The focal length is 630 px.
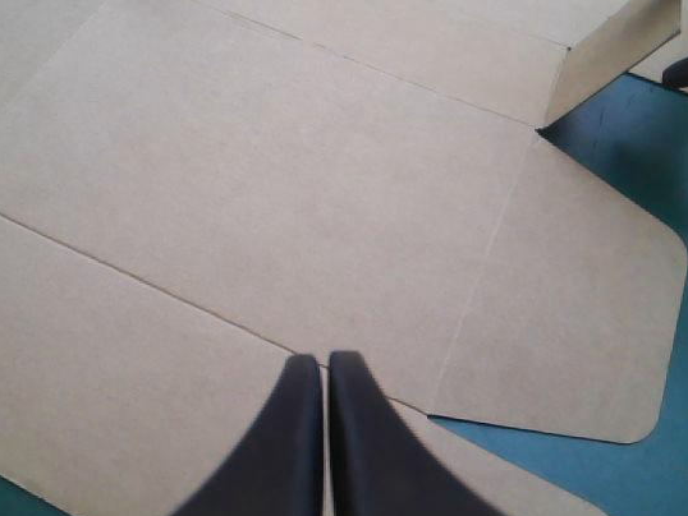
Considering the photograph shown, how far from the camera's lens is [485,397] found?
0.273m

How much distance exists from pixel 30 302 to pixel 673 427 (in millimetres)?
276

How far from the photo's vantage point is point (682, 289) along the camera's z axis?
12.34 inches

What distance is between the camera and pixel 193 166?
306 millimetres

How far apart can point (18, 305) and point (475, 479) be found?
19.9 centimetres

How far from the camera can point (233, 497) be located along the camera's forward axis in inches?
2.87

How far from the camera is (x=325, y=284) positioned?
28.6cm

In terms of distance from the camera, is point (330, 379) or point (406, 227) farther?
point (406, 227)

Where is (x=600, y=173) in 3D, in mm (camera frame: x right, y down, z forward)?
(135, -45, 341)

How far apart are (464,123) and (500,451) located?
0.564 feet

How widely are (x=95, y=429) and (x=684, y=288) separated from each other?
10.74 inches

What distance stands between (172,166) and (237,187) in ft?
0.110

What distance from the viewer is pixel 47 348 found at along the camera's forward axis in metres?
0.255

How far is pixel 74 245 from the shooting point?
0.277 metres

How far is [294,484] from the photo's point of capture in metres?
0.076

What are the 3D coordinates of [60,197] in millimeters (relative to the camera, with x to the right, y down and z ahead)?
(-131, -28, 288)

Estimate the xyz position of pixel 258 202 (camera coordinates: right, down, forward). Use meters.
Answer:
(-0.041, -0.027, 0.302)

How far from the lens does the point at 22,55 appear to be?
0.323 m

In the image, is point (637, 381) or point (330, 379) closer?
point (330, 379)

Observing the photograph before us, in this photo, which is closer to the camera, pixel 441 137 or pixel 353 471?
pixel 353 471

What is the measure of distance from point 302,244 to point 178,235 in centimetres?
5.7
